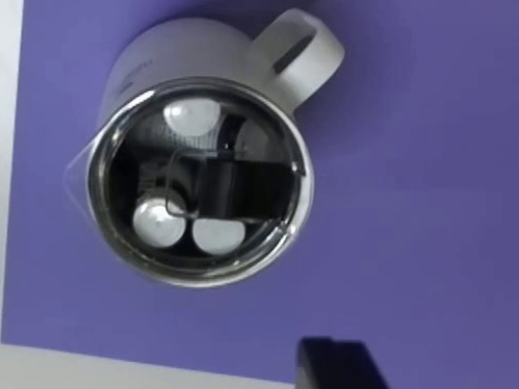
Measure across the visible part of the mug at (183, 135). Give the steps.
Actual size ≈ 7.9 cm
Endpoints: (98, 117), (311, 163)
Size in pixels = √((311 - 98)² + (163 - 117)²) = 218 px
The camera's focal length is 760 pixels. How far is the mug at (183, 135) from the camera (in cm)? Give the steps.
Depth = focal length · actual size / size in pixels = 760 · 7.9 / 218 = 27.5 cm
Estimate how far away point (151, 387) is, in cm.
46.2
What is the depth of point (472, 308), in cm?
43.8
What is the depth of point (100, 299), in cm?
42.5
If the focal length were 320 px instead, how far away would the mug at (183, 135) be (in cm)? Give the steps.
Depth = focal length · actual size / size in pixels = 320 · 7.9 / 218 = 11.6 cm
